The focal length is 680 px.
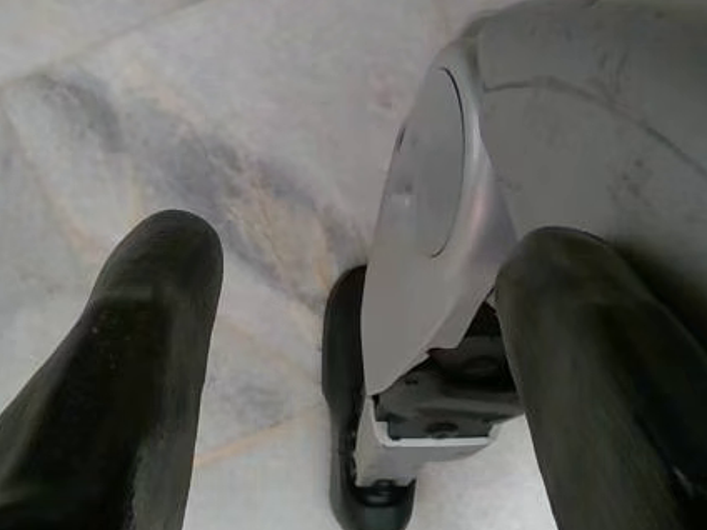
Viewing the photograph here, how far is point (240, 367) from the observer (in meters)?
0.526

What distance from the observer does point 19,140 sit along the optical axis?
509 mm

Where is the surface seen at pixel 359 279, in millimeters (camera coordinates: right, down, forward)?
(3, 11, 520)

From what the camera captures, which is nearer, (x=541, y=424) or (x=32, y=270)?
(x=541, y=424)

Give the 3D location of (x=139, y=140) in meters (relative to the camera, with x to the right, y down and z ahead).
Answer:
(-0.168, -0.097, 0.518)

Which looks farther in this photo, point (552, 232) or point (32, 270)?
point (32, 270)

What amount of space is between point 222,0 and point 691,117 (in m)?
0.494

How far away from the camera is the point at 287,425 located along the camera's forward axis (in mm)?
530

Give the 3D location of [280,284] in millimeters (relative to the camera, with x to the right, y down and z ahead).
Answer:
(-58, 15, 529)

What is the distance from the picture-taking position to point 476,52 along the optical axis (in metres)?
0.183

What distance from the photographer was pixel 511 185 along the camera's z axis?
0.163 m

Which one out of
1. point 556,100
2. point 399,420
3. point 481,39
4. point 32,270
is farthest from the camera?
point 32,270

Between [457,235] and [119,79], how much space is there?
16.18 inches

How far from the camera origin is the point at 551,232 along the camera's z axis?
9.4cm

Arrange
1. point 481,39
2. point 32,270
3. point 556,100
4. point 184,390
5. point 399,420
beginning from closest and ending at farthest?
point 184,390 → point 556,100 → point 481,39 → point 399,420 → point 32,270

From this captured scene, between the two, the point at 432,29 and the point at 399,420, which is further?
the point at 432,29

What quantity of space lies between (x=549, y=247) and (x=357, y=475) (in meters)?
0.427

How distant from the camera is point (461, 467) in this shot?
0.545 metres

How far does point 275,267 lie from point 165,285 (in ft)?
1.486

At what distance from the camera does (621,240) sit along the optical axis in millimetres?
102

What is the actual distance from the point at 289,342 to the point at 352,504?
0.416ft

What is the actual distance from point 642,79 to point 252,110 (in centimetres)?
45.1

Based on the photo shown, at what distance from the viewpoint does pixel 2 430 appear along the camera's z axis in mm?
60
